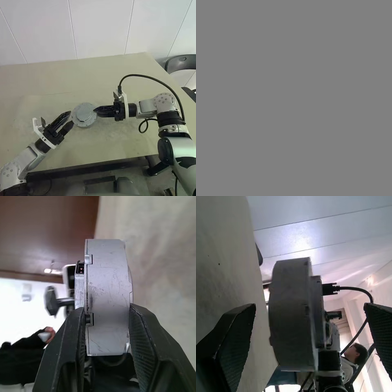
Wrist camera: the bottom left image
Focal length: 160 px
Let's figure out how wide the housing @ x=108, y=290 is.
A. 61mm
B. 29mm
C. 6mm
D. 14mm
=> B
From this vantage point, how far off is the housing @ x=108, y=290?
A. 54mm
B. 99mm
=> B
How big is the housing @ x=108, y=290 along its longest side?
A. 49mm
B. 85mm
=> B
